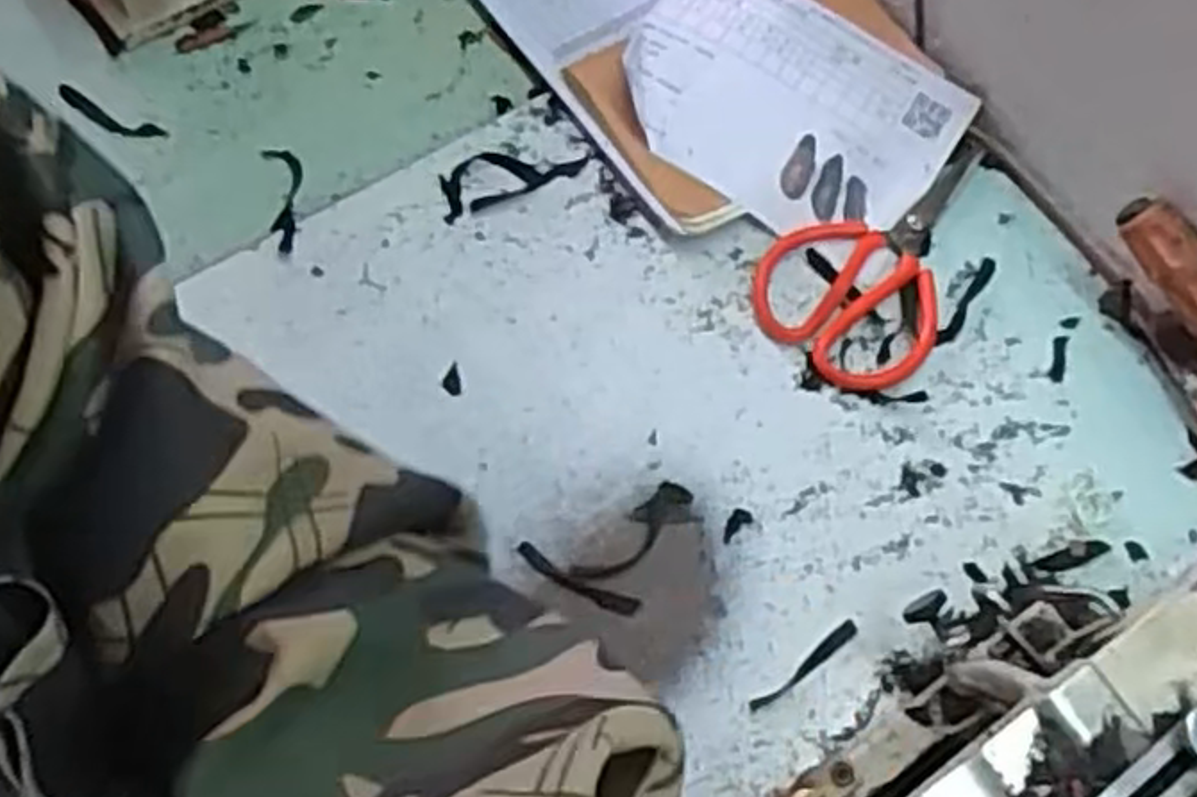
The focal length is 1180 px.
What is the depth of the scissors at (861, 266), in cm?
72.2
